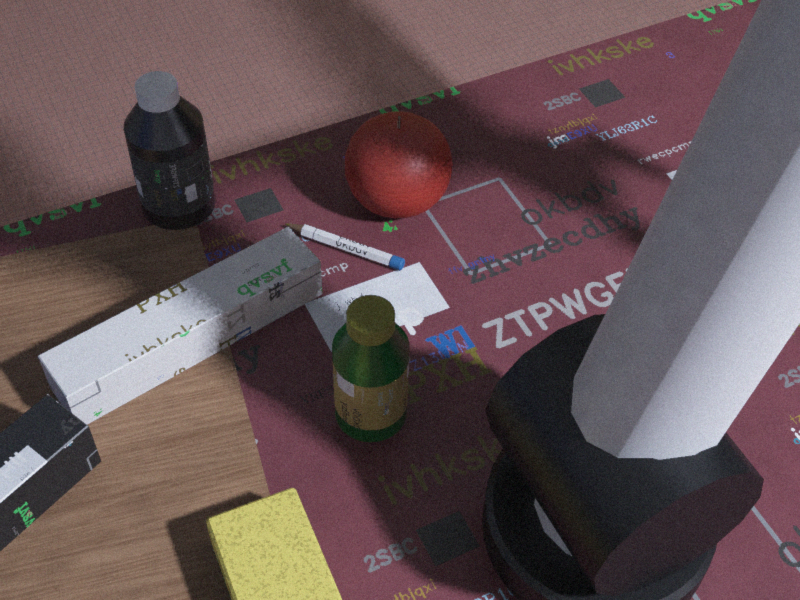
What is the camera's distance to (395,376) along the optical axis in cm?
69.7

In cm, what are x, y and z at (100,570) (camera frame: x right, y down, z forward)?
(-18.4, 16.6, 68.3)

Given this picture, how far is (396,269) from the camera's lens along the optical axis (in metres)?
0.839

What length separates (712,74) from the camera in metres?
0.998

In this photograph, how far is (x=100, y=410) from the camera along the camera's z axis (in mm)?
748

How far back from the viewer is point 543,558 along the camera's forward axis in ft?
2.152

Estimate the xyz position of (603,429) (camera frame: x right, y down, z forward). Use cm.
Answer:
(10.5, 6.7, 57.6)

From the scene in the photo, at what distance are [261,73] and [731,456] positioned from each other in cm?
151.5

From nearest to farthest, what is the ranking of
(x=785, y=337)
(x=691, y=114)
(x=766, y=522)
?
1. (x=785, y=337)
2. (x=766, y=522)
3. (x=691, y=114)

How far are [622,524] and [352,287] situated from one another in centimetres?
32.9

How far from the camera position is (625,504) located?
56.6cm

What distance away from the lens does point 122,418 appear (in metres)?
0.753

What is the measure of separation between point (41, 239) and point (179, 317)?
169 mm

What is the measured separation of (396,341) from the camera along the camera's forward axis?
68.9cm

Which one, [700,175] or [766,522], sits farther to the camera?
[766,522]

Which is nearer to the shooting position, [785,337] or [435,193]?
[785,337]

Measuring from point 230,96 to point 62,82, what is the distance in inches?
11.65
